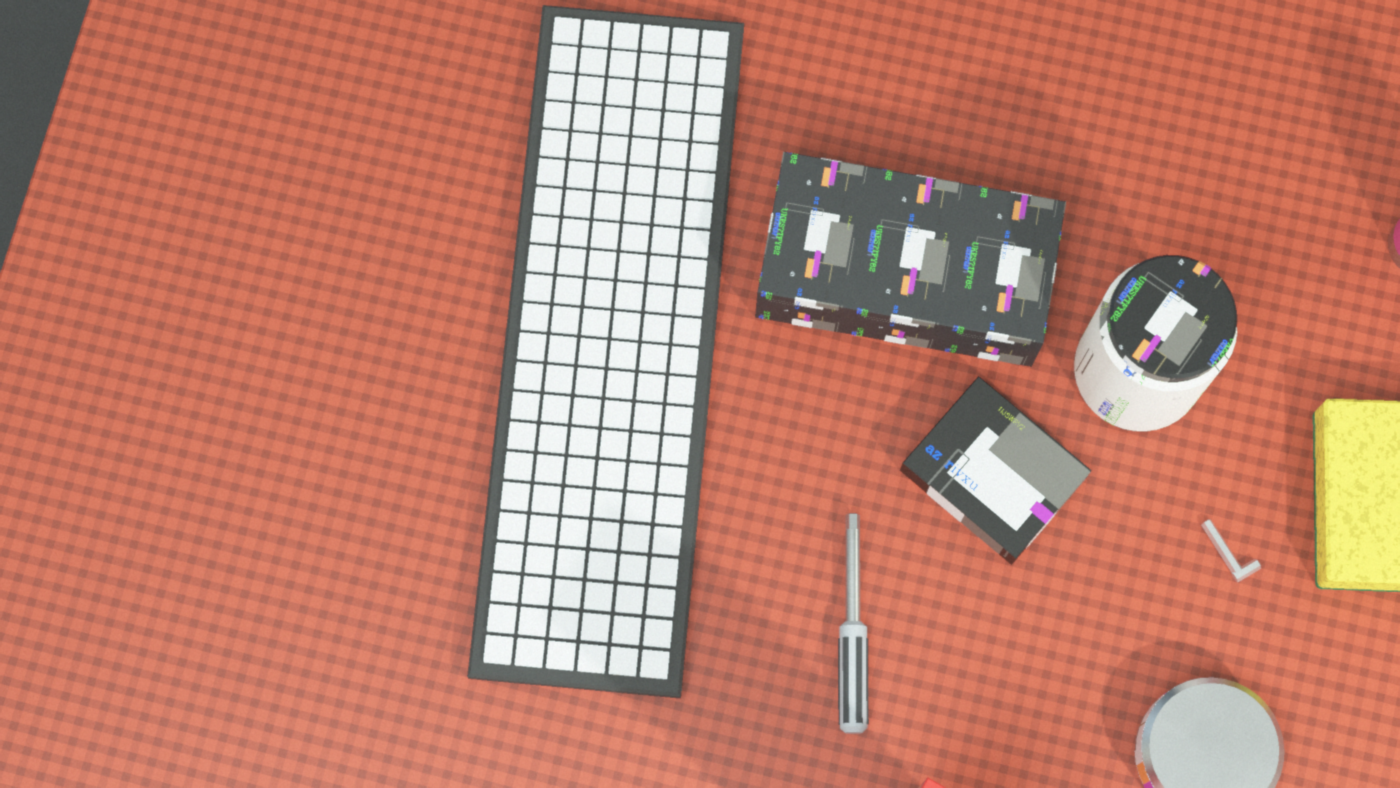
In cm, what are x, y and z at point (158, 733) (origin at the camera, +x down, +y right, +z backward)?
(20.6, -32.8, -167.7)

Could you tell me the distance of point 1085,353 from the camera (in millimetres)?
1677

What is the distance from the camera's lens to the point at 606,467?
169.8 centimetres

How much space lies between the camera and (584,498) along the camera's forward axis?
5.557 feet

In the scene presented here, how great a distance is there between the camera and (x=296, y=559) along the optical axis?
1.70 meters

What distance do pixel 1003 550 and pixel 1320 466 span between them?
7.97 inches

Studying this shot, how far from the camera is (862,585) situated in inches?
66.90

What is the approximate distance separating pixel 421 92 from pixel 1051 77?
40.4 cm

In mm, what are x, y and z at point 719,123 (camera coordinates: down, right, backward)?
(-171, 12, -1750)

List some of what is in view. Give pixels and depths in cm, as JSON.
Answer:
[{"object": "jar", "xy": [1156, 342], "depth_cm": 159.7}, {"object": "keyboard", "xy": [608, 354], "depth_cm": 171.8}]

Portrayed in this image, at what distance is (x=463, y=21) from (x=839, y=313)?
0.32 m

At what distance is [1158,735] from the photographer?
5.393ft

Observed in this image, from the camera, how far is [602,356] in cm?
171.4

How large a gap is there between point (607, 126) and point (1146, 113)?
1.132ft

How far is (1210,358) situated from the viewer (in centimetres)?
159.5
